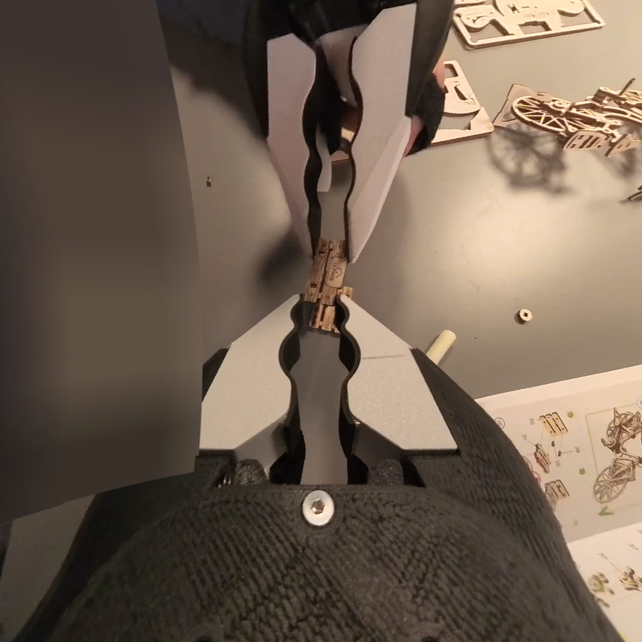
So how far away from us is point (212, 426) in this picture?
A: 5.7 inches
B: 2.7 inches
B
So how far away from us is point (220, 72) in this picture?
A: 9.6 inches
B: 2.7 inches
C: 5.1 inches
A
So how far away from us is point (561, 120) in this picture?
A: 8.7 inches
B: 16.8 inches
A
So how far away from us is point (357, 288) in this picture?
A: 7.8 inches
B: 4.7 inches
A
